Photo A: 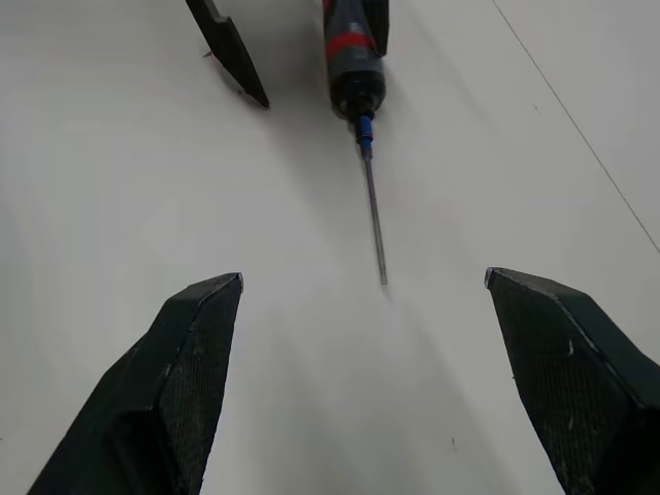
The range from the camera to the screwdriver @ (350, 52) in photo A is 234 millimetres.
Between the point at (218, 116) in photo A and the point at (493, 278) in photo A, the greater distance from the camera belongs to the point at (218, 116) in photo A.
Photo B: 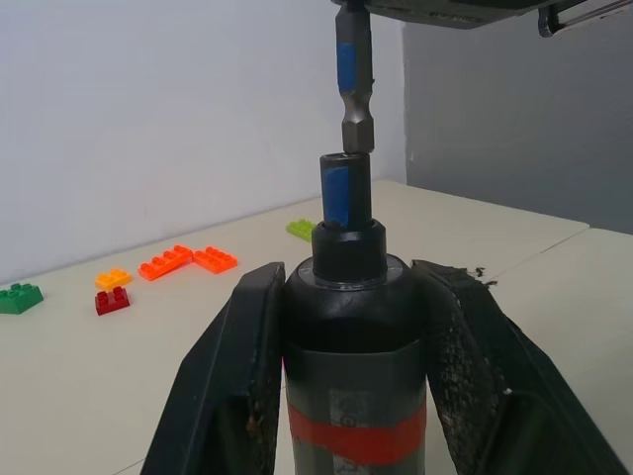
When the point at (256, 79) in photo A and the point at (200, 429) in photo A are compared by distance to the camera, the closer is the point at (200, 429) in photo A.
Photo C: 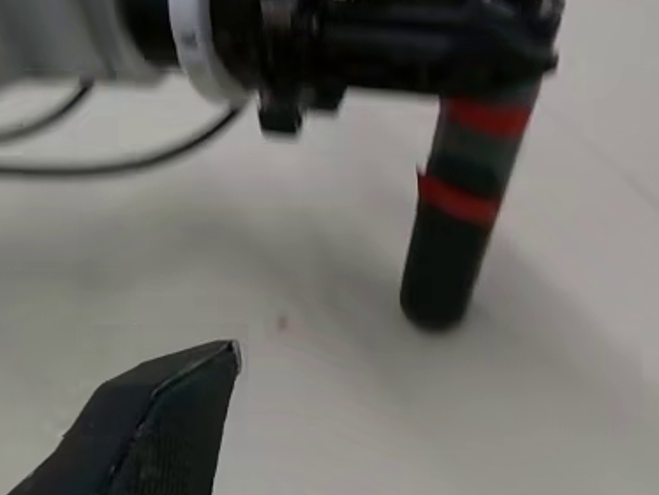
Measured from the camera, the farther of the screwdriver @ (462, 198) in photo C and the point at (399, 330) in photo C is the point at (399, 330) in photo C.
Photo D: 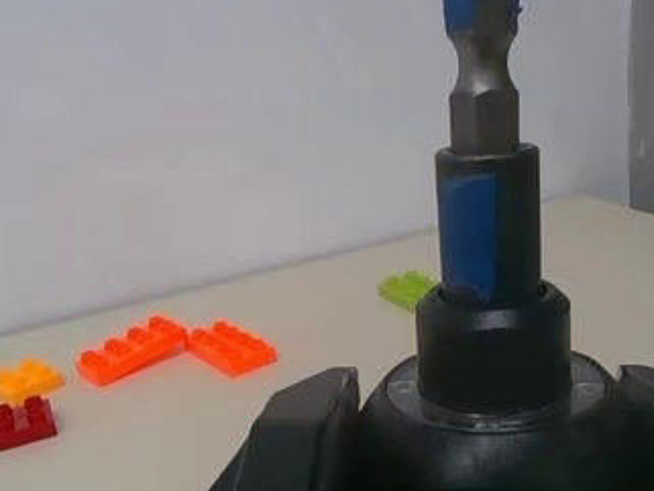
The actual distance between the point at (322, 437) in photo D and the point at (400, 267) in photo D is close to 570 millimetres.
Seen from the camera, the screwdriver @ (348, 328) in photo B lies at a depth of 78 millimetres.
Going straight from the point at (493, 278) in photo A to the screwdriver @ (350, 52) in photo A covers 182 millimetres.
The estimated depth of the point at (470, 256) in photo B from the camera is 437 millimetres.
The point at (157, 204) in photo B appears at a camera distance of 592 millimetres.
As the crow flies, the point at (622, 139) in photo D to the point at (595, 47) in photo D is 98 millimetres.
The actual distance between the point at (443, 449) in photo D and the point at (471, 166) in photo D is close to 28 millimetres.
